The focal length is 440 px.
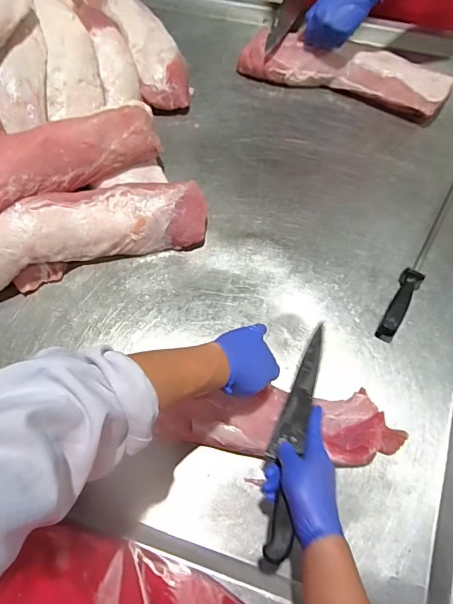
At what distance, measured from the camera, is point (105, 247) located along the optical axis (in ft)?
2.51

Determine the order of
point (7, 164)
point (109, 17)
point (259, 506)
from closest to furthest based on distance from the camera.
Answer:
point (259, 506) → point (7, 164) → point (109, 17)

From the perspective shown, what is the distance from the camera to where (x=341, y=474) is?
66.0cm

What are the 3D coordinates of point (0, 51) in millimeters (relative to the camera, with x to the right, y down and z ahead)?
(-379, -416, 726)

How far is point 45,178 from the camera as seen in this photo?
2.387 ft

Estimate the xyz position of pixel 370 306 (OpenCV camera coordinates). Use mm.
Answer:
(241, 11, 768)

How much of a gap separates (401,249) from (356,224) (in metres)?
0.09

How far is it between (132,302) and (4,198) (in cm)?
26.8

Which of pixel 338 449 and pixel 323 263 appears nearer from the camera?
pixel 338 449

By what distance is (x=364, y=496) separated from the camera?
0.65 metres

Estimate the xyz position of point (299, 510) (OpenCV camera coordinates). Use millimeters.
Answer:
(84, 243, 501)

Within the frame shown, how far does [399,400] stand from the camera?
70.5cm

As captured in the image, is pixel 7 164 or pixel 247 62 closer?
pixel 7 164

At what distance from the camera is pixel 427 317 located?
0.75 meters

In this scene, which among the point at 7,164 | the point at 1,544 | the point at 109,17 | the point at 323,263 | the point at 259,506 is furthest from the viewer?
the point at 109,17

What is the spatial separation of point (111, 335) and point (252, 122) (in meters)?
0.53

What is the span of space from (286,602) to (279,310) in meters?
0.43

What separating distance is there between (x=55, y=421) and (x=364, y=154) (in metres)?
0.80

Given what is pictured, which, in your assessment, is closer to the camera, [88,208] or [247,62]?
[88,208]

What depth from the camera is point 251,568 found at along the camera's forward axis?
1.966 feet

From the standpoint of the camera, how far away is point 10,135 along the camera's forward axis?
0.71 meters

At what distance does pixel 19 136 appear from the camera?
718 mm

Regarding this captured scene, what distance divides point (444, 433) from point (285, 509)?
11.98 inches
